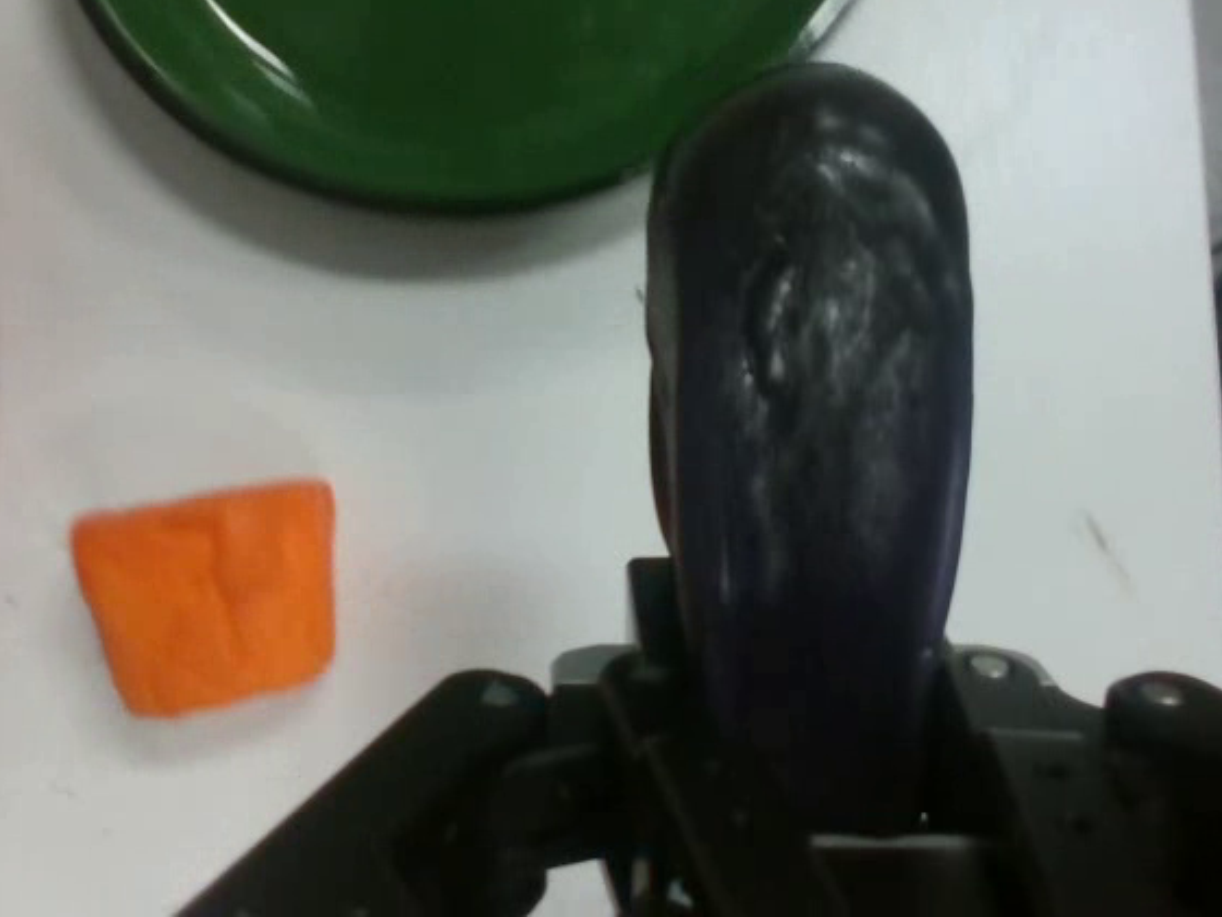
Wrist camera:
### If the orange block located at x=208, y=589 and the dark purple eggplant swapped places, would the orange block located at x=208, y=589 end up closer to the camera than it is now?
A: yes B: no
A: yes

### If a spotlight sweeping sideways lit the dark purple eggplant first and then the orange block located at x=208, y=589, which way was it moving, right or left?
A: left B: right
A: left

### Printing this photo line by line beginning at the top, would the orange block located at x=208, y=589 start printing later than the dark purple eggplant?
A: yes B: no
A: yes

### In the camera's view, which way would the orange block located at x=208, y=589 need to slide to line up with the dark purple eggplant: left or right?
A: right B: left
A: right

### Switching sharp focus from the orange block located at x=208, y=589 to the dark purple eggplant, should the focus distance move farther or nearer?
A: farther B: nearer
B: nearer

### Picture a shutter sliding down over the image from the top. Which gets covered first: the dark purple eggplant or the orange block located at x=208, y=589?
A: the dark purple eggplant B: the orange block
A: the dark purple eggplant

